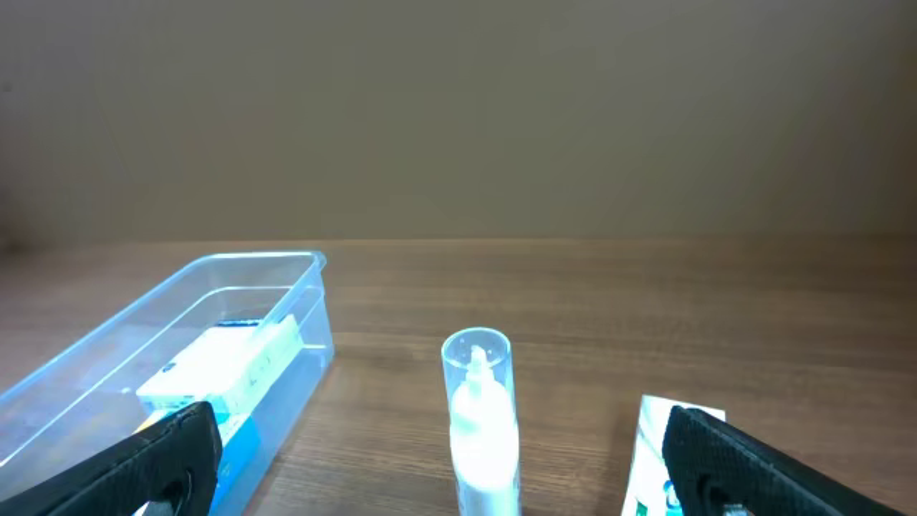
1. Is the container near (x=75, y=407) closer to the camera than the bottle? Answer closer if so, farther if not.
farther
2. Given that the bottle won't move, must the container near (x=75, y=407) go left or right to reach it?
right
